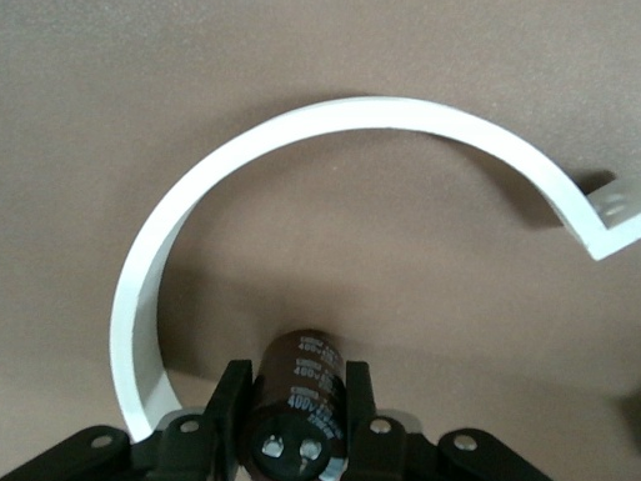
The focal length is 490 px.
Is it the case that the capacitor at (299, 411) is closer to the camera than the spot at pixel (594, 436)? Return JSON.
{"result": true}
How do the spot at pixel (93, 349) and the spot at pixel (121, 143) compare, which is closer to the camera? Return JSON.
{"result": "spot at pixel (121, 143)"}
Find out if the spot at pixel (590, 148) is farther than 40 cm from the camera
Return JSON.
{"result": false}
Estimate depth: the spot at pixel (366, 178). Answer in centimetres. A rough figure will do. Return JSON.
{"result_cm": 15}
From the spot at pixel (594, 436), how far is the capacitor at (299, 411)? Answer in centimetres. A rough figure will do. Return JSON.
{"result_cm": 13}
